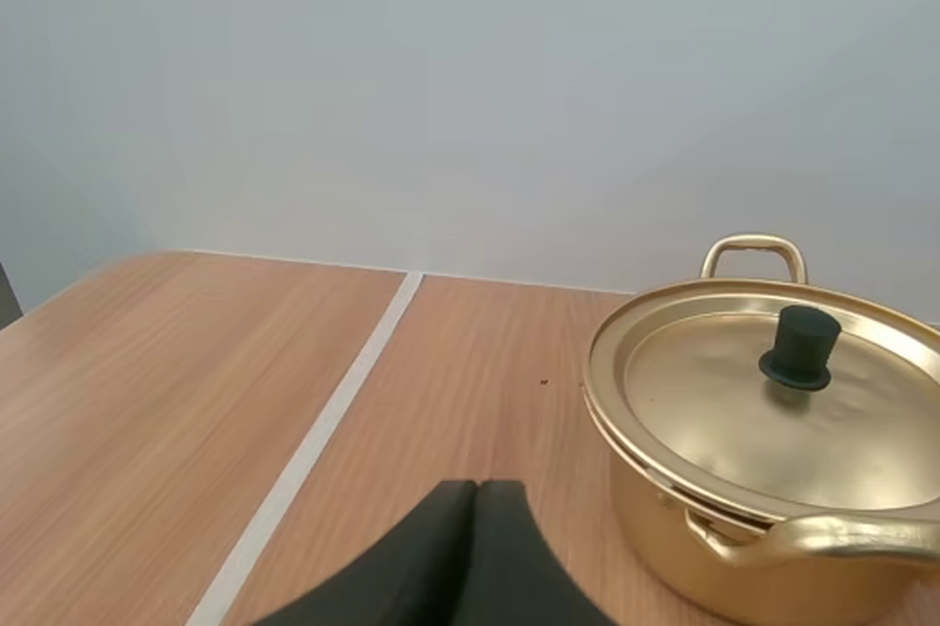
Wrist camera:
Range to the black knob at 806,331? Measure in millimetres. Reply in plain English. The black knob at 806,331 has a depth from the camera of 262 mm.
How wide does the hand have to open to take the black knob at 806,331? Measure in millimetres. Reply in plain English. From the image, the width of the black knob at 806,331 is estimated at 20 mm.
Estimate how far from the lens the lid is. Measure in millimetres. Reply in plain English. From the lens, the lid is about 266 mm away.
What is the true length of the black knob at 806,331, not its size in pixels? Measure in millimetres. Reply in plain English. From one end to the other, the black knob at 806,331 is roughly 31 mm.
